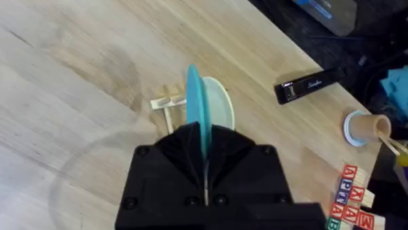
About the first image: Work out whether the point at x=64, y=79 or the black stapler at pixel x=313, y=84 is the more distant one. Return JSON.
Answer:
{"estimate": "black stapler at pixel x=313, y=84"}
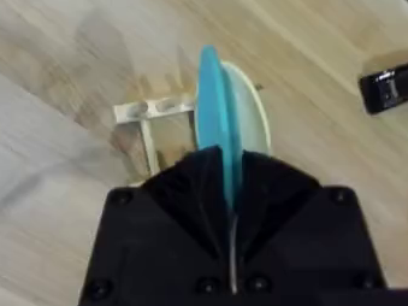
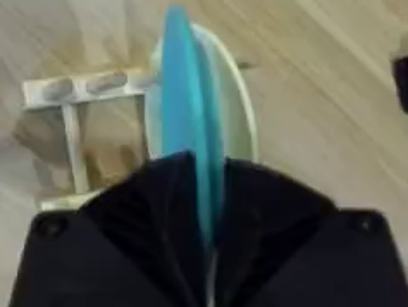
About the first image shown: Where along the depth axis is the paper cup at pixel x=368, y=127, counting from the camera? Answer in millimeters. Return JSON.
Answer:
{"estimate_mm": 533}
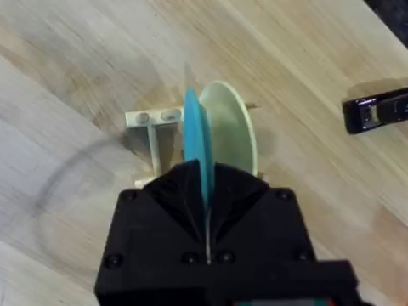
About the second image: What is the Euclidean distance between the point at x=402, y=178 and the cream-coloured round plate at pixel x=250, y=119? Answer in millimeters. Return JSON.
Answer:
{"estimate_mm": 267}
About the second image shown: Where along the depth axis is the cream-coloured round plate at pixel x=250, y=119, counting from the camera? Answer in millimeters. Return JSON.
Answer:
{"estimate_mm": 293}
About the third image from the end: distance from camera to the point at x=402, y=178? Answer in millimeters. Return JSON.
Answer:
{"estimate_mm": 477}
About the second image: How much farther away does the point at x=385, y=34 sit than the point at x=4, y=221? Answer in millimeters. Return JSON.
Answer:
{"estimate_mm": 113}
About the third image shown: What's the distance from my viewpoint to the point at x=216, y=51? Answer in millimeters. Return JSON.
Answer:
{"estimate_mm": 289}
